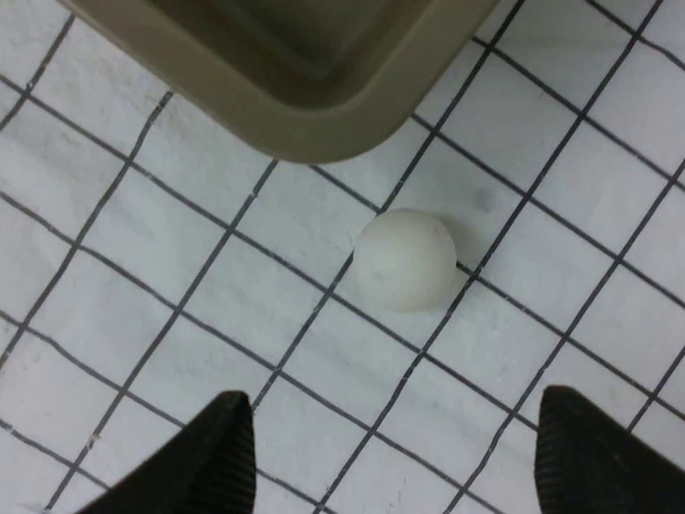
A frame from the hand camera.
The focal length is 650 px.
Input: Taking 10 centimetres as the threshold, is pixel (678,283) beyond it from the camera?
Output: Yes
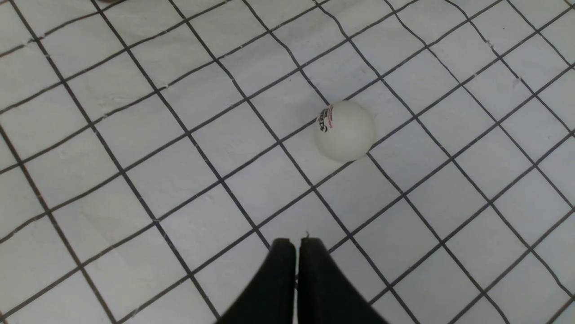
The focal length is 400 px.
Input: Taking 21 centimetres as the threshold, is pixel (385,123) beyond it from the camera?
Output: Yes
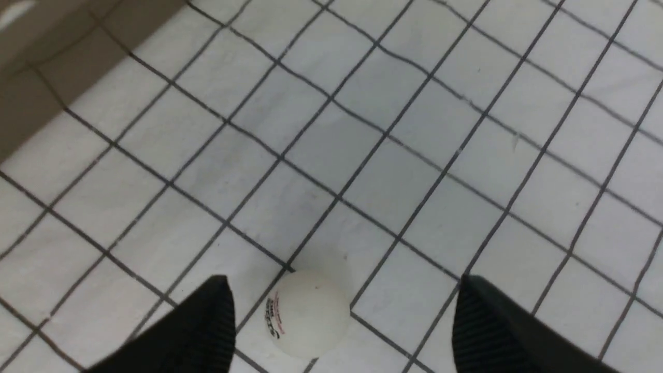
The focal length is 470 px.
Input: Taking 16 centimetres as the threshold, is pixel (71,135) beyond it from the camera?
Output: Yes
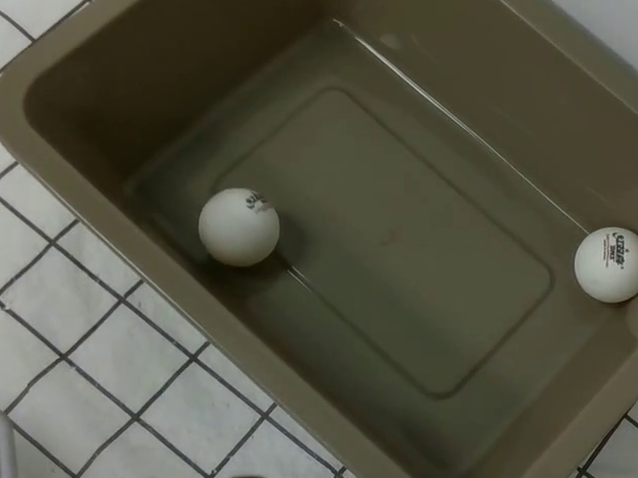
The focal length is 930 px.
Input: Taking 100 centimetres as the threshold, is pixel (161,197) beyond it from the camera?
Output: No
